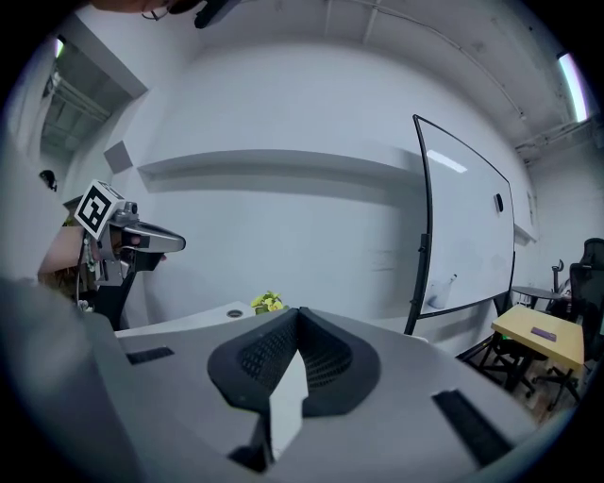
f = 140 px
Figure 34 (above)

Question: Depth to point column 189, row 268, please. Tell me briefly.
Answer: Approximately 28.5 inches.

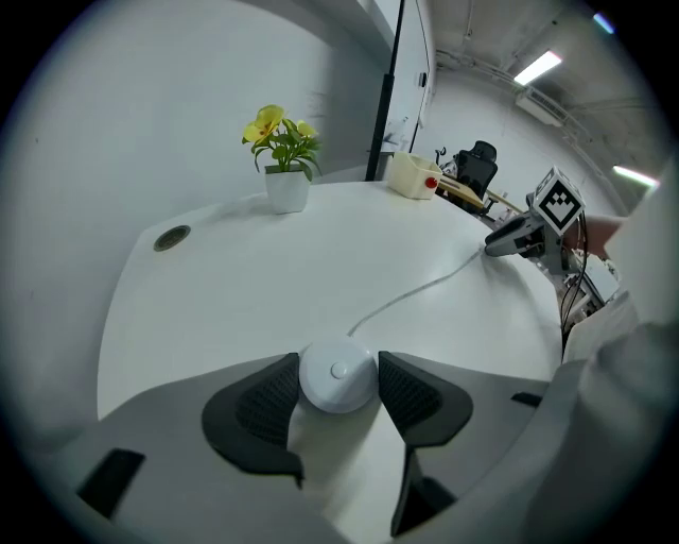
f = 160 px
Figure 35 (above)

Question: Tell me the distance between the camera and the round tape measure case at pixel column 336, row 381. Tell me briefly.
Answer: I'd say 3.9 inches.

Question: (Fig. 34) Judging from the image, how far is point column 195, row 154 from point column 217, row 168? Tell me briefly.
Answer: Just about 6.3 inches.

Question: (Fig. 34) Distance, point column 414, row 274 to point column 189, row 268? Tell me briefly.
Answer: 55.2 inches

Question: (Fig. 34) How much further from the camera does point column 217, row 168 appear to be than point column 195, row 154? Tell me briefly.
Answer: Point column 217, row 168 is 5.9 inches farther back.

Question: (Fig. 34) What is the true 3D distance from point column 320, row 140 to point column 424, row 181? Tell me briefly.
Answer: 25.5 inches

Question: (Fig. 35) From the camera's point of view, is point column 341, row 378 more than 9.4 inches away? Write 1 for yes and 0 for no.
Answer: 0

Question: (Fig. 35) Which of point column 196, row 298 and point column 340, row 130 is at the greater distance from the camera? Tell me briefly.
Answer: Point column 340, row 130 sits farther back.

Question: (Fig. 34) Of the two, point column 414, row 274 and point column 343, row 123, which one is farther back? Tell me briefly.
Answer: Point column 414, row 274 sits farther back.

